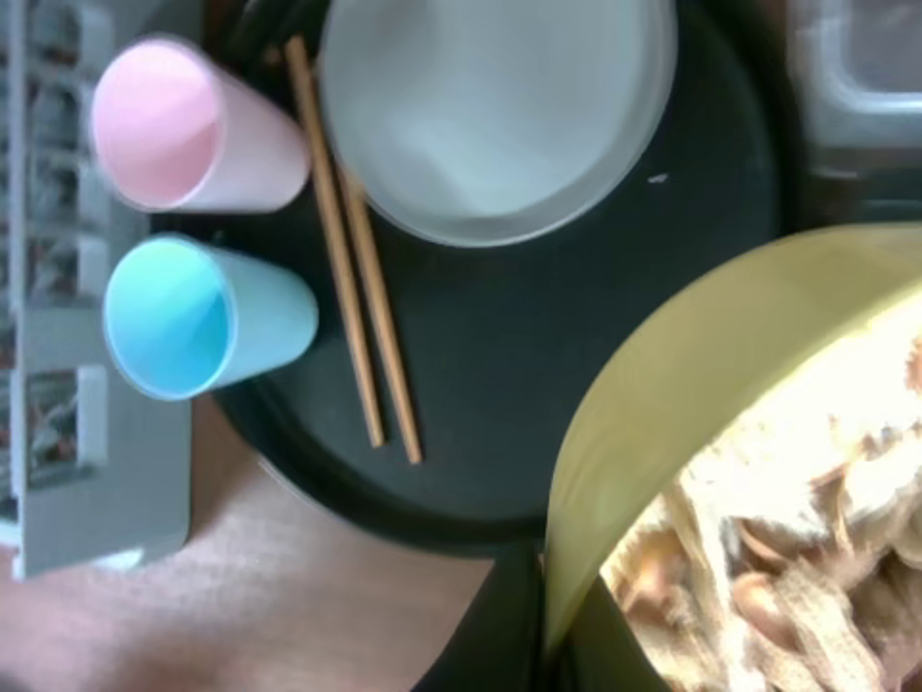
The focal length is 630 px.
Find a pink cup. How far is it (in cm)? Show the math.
Location: (200, 147)
Opposite edges: (145, 210), (238, 81)
Span in pixels = √((238 - 145)² + (210 - 81)²) = 159 px
True span ≈ 7.8 cm
Depth = focal length × true span / span in pixels = 630 × 7.8 / 159 = 30.9 cm
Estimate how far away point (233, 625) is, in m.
0.402
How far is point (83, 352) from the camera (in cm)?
33.3
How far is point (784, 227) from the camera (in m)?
0.304
